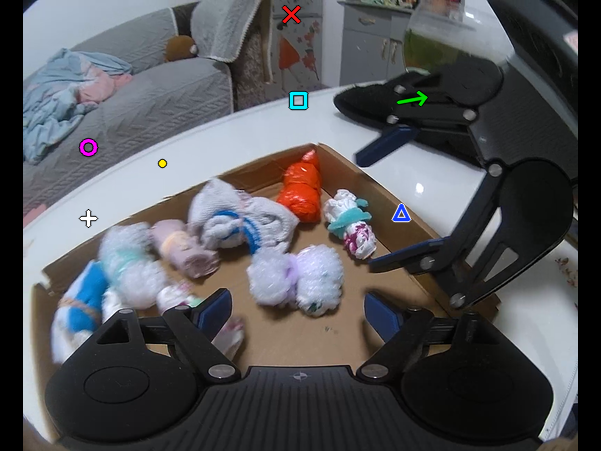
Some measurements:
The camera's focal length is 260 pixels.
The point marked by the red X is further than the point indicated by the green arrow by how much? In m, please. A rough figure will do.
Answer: 0.90 m
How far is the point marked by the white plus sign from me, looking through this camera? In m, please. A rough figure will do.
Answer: 0.26 m
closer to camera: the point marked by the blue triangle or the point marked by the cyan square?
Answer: the point marked by the blue triangle
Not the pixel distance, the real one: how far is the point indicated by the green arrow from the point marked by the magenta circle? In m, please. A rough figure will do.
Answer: 1.07 m
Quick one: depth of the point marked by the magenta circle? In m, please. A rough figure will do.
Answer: 0.69 m
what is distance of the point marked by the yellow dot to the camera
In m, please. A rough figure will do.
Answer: 0.32 m
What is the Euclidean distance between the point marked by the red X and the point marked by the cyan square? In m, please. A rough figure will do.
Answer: 1.14 m
